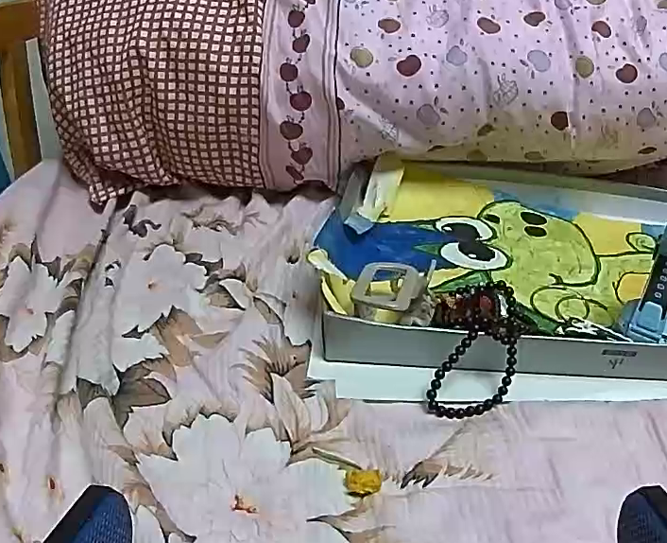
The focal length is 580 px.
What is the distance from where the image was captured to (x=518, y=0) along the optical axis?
1.506 feet

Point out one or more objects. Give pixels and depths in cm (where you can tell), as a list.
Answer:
- rolled quilt (555, 57): 44.1 cm
- black bead bracelet (475, 364)
- bed sheet (603, 521): 23.9 cm
- grey box (565, 355): 32.7 cm
- green-and-yellow frog drawing (555, 255): 46.2 cm

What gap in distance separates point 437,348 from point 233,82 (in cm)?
28.9

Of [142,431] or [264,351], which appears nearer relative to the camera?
[142,431]

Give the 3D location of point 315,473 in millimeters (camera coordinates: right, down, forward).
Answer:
(-10, 99, 273)

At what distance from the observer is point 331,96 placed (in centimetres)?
46.2

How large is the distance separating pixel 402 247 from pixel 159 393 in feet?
0.773

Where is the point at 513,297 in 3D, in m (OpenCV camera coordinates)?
(0.130, 0.018, 0.406)

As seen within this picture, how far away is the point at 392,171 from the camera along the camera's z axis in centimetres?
51.6

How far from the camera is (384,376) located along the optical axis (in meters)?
0.340

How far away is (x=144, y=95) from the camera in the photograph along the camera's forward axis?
19.43 inches

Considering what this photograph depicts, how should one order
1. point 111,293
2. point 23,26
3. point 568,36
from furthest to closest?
point 23,26
point 568,36
point 111,293

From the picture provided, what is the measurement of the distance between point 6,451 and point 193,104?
0.332m

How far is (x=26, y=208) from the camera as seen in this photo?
0.476 metres

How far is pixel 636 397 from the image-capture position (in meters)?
0.317

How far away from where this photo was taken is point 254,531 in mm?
242

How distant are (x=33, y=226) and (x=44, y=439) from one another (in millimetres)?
255

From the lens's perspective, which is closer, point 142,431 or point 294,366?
point 142,431
